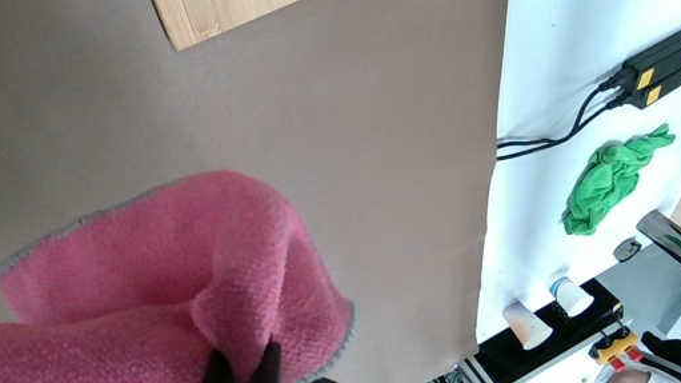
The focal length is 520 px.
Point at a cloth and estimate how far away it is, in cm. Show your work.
Pixel: (611, 176)
Edge pixels: (566, 230), (640, 138)
Size in the image = √((640 − 566)² + (230 − 138)²) = 118 px
Real size ≈ 20.9 cm
Depth = focal length × real size ÷ size in the image = 520 × 20.9 ÷ 118 = 92.1 cm
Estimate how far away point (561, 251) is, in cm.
108.9
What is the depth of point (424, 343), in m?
1.091
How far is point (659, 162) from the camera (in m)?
0.994
